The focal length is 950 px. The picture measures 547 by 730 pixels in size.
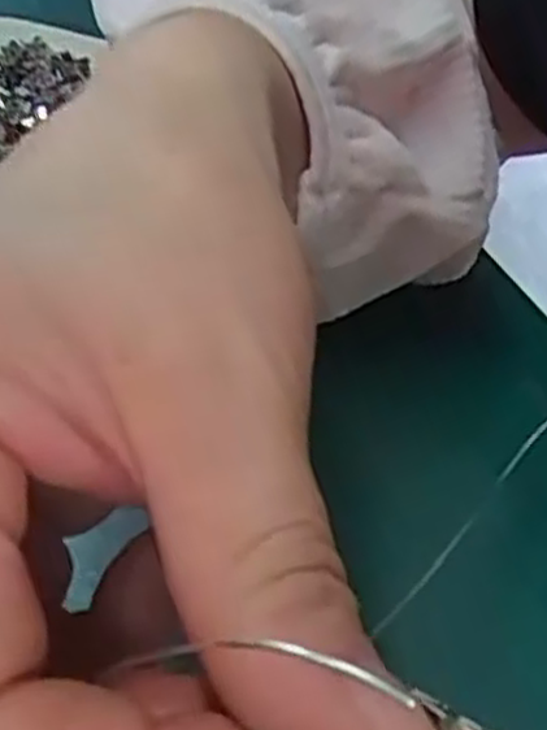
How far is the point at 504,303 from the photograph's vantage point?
292 millimetres

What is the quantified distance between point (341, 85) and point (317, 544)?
0.455ft

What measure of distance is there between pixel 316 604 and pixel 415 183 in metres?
0.150

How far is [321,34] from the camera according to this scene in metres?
0.220

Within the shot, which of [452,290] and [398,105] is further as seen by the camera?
[452,290]

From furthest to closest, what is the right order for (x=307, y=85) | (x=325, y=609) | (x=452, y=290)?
(x=452, y=290) → (x=307, y=85) → (x=325, y=609)

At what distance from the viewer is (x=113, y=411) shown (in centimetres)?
11.4

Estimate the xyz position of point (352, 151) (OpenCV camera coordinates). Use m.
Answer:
(0.018, -0.048, 0.223)

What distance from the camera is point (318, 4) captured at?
0.231 meters

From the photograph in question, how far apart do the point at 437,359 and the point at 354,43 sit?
98 millimetres

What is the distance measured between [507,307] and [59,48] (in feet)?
0.769

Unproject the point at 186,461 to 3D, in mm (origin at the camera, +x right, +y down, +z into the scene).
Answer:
(-10, 12, 112)

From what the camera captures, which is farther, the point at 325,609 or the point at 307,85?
the point at 307,85

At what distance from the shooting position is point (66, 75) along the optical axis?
0.408 meters

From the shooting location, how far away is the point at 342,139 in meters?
0.220

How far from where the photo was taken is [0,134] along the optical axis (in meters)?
0.367

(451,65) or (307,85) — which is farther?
(451,65)

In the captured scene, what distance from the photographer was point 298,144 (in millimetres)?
220

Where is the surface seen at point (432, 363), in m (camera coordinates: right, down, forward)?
(0.047, 0.000, 0.283)

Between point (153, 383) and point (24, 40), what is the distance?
350mm

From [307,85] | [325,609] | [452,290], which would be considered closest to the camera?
[325,609]

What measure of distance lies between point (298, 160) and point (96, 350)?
12.1 cm

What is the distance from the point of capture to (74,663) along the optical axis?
0.144 metres
